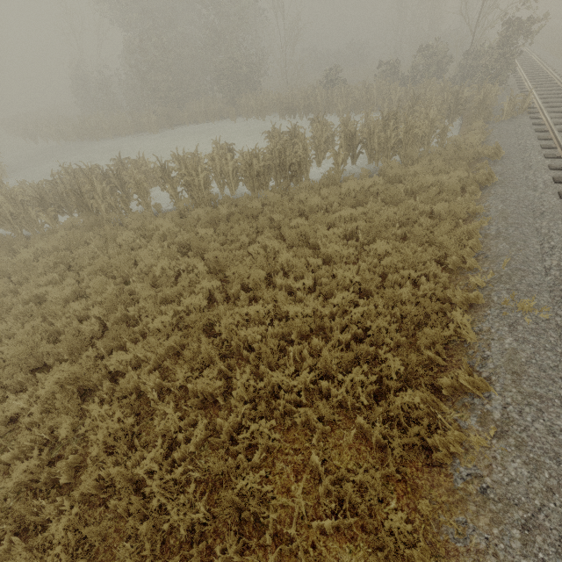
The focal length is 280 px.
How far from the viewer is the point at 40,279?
8.30 meters

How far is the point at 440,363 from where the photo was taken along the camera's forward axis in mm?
4926

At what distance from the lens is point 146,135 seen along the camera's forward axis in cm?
2509

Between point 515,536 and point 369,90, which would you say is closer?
point 515,536

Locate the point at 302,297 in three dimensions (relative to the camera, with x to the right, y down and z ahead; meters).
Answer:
(0.50, 0.38, 6.49)

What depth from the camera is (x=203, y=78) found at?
29.5m

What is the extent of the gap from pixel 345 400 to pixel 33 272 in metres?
9.78

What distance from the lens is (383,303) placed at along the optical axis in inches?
226

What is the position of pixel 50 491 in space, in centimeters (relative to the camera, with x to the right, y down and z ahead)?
(-354, 323, 432)

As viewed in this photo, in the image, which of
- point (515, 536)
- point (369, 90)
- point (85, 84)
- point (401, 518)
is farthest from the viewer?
point (85, 84)

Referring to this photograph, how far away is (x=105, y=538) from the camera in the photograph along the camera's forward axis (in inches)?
149

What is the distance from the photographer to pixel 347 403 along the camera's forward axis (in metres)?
4.61

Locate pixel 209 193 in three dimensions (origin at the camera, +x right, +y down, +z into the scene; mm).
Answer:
(-2823, -3447, 11086)

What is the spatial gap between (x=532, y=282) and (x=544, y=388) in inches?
97.4

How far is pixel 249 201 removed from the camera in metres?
10.3

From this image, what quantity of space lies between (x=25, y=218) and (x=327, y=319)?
1300cm

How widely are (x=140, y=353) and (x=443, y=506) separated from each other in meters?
5.53

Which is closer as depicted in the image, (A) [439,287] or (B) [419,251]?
(A) [439,287]

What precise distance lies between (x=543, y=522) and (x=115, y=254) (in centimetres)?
1078

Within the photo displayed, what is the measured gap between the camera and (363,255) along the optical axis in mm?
7219

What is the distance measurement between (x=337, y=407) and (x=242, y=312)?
2.61 meters

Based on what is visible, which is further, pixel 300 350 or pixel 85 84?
pixel 85 84

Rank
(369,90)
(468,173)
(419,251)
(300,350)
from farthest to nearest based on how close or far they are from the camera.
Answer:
(369,90), (468,173), (419,251), (300,350)
